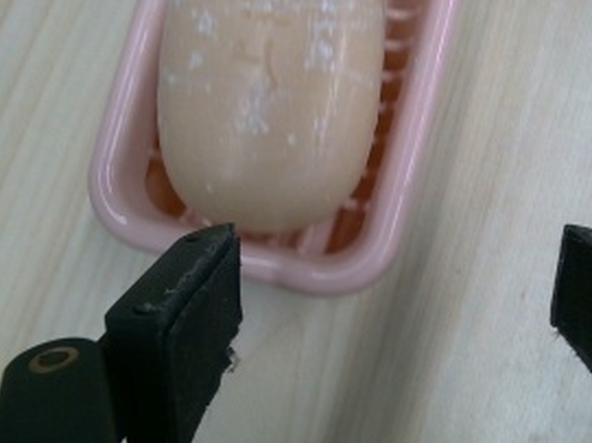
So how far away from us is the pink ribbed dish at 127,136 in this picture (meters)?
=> Approximately 0.136 m.
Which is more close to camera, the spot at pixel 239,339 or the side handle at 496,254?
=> Not in view.
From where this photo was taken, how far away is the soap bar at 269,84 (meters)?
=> Approximately 0.114 m.
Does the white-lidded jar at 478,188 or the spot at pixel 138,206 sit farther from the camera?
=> White-lidded jar not visible.
